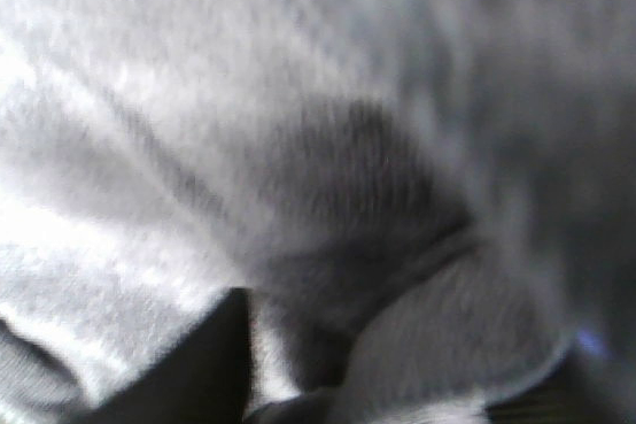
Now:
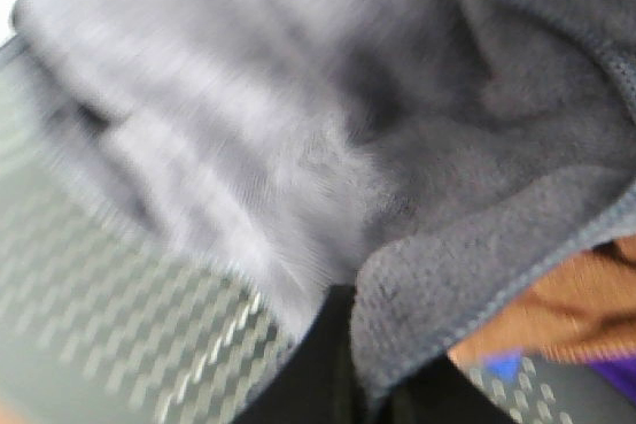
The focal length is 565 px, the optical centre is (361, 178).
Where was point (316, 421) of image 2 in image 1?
on the gripper
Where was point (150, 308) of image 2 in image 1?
out of view
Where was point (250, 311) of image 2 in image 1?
out of view
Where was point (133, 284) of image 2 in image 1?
out of view
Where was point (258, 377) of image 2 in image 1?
out of view
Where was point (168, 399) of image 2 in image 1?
out of view
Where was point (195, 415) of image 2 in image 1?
out of view
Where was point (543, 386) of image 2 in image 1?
out of view
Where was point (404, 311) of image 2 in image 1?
moved
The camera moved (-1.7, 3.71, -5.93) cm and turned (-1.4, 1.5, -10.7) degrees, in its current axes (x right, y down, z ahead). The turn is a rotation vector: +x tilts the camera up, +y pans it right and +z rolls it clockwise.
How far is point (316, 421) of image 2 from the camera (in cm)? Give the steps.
Same point in image 1: it moves with the camera, so can't triangulate
Depth by eye ≈ 7.0 cm
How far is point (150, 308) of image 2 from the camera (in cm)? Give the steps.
Same point in image 1: out of view, so can't triangulate
Depth by eye ≈ 22.9 cm
